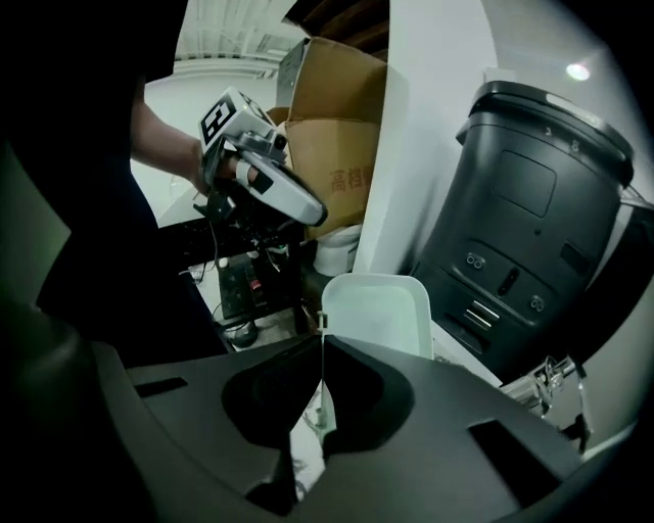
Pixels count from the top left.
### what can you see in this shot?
a person's arm with a handheld device, a cardboard box, a pale shallow tray, a big black container and dark gripper jaws.

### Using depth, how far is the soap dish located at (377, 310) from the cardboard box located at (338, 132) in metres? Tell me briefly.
~0.639 m

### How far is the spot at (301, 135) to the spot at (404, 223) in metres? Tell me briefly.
They're about 0.522 m apart.

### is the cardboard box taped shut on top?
no, its flap is standing open.

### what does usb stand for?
universal serial bus

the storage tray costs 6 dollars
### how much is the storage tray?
6 dollars

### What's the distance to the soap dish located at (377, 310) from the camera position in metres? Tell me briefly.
0.105 m from the camera.

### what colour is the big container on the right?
black

